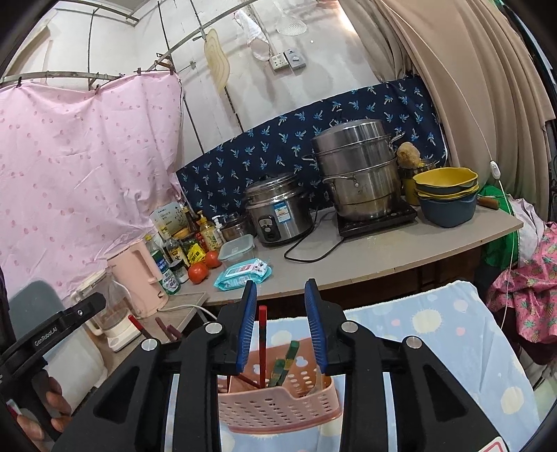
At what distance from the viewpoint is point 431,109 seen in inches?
26.74

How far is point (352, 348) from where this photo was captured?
0.067 m

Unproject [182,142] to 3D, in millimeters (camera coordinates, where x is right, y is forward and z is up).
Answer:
(-618, 1178, 581)

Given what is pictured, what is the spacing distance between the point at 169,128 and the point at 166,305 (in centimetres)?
97.6

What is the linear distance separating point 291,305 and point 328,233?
331 millimetres

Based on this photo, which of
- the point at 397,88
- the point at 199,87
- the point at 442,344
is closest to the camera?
the point at 442,344

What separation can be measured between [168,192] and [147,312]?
74.5 cm

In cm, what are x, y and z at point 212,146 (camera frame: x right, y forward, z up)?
(-40.0, 116.3, 51.7)

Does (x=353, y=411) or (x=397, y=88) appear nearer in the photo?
(x=353, y=411)

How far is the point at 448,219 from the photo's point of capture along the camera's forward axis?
49.8 centimetres

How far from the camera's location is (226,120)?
3.569 feet

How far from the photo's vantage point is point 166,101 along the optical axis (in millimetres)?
963

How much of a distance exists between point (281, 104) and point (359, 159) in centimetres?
65.9

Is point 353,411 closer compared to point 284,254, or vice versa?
point 353,411

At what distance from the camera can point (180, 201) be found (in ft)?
3.997

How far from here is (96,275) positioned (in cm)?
47.3

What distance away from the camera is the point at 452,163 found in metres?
0.701

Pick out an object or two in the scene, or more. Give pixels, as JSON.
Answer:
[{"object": "red chopstick", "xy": [262, 334]}]
